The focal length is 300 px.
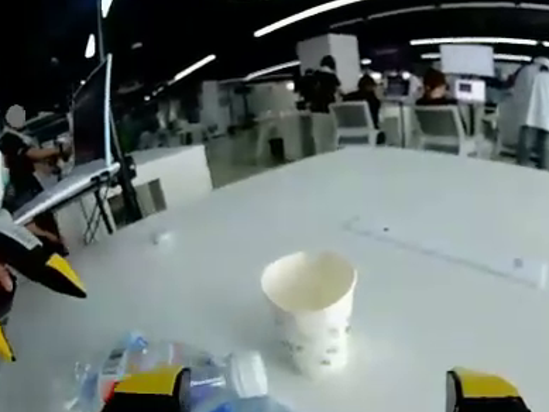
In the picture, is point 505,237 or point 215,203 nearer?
point 505,237

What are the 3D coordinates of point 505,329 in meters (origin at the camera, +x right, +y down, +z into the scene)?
(0.205, 0.106, 0.190)

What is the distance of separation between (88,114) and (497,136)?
2992 mm

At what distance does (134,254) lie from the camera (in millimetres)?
498

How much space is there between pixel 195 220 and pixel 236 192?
0.535ft

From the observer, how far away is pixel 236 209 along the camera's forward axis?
62.0cm

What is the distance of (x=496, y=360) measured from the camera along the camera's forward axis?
0.17 meters

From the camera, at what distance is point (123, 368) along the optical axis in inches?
6.20

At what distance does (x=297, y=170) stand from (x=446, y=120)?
1.88 meters

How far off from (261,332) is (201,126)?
17.392 feet

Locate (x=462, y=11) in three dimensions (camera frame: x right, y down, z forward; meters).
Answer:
(3.086, -3.602, 3.662)

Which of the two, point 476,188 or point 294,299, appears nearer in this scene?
point 294,299

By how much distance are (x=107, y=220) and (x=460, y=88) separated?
11.352 feet

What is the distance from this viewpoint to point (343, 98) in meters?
3.08

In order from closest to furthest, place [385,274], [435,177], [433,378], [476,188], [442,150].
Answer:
[433,378] → [385,274] → [476,188] → [435,177] → [442,150]

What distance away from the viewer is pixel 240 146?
16.459ft

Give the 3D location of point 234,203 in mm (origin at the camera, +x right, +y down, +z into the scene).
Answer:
(-87, -5, 653)

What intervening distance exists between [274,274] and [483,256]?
0.895ft

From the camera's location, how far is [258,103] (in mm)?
5203

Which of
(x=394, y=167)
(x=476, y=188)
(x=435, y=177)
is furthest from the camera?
(x=394, y=167)

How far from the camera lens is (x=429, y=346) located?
20.3cm

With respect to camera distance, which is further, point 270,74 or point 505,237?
point 270,74

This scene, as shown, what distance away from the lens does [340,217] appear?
48.3cm
